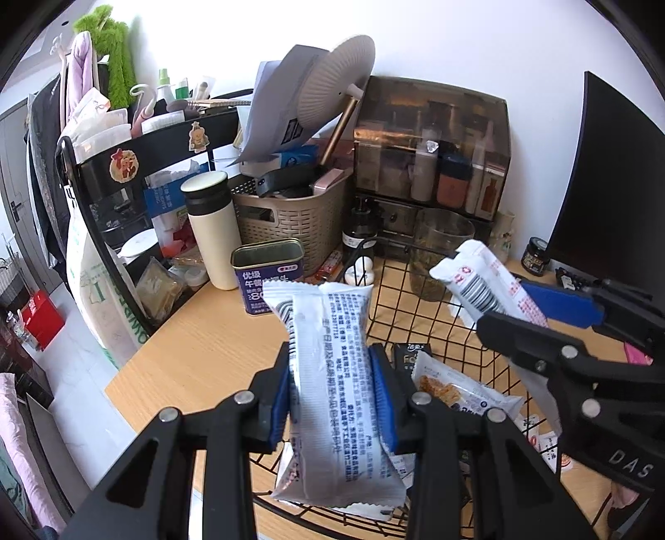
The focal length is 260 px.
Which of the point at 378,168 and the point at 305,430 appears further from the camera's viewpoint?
the point at 378,168

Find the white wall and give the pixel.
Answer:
(478, 45)

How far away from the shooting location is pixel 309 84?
0.273 meters

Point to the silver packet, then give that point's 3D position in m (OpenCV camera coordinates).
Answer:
[336,374], at (0.003, 0.035, 0.096)

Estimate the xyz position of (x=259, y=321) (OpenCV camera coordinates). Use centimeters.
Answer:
(-9.8, 5.2, 34.4)

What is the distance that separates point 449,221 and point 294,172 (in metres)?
0.235

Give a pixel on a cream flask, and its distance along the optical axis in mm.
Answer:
[213, 232], 317 mm

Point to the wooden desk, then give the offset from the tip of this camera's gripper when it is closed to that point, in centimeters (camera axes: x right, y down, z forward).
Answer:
[199,332], offset (-18.4, 3.5, 19.6)

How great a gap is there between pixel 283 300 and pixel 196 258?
0.403m

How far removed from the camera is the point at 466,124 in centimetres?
28.5

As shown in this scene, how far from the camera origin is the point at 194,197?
0.280 meters

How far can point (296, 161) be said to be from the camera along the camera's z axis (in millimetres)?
393

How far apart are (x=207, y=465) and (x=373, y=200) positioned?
15.86 inches

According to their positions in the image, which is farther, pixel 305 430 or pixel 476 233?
pixel 476 233

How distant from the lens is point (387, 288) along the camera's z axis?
394 mm

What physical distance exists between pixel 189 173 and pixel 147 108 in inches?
10.39

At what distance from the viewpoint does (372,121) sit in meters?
0.327

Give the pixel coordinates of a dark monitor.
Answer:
[615, 187]

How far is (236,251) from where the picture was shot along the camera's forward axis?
0.323 meters

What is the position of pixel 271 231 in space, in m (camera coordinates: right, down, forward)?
(-0.083, -0.074, 0.356)

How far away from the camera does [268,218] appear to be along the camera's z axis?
34.6cm

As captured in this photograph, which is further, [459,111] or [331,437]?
[459,111]

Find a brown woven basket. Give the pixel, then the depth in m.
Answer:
(291, 216), 0.330 m
